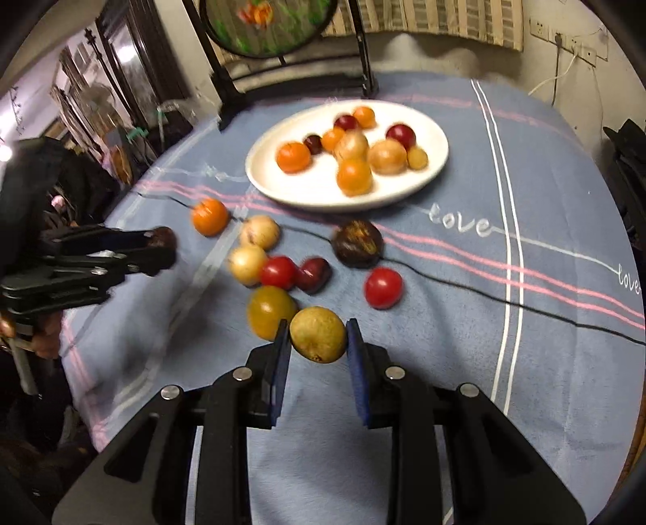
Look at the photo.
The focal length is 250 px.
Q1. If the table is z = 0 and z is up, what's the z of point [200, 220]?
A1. ~2.3cm

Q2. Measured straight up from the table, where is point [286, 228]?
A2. ~0.0cm

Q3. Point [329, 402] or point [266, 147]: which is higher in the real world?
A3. point [266, 147]

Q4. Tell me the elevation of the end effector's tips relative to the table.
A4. ~5.8cm

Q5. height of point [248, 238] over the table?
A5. ~1.9cm

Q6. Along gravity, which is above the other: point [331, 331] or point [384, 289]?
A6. point [331, 331]

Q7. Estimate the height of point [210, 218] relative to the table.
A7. ~2.0cm

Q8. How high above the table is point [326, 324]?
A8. ~8.2cm

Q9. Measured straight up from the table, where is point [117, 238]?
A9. ~10.4cm

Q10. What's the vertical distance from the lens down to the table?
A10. ~18.3cm

